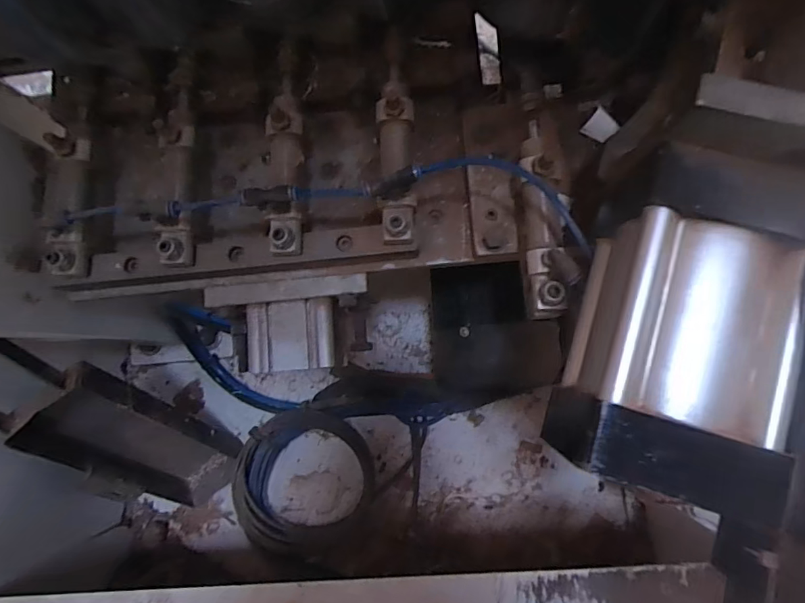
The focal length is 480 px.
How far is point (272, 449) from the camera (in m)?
0.536
